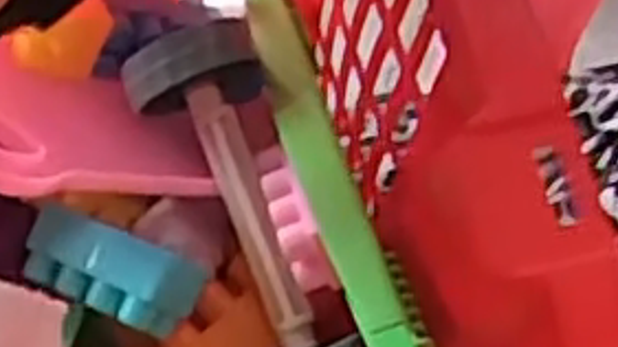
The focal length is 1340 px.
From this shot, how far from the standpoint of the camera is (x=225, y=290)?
383 mm

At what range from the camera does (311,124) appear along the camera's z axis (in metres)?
0.367

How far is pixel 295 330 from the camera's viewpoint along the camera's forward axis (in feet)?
1.205

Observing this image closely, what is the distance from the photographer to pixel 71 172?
0.352 metres

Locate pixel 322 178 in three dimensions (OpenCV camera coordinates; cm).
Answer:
(0.3, 0.2, 35.8)

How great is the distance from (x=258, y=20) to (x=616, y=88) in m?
0.188

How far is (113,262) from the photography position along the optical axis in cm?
35.8

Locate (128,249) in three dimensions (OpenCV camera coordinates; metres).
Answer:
(-0.049, 0.020, 0.358)

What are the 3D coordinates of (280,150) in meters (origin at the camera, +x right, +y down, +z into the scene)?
(-0.008, -0.006, 0.375)

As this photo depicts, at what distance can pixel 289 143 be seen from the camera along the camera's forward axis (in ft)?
1.207

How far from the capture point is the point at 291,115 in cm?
37.0

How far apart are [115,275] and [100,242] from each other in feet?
0.036

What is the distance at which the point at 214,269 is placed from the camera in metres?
0.393

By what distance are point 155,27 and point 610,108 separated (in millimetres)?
209

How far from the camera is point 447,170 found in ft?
0.979
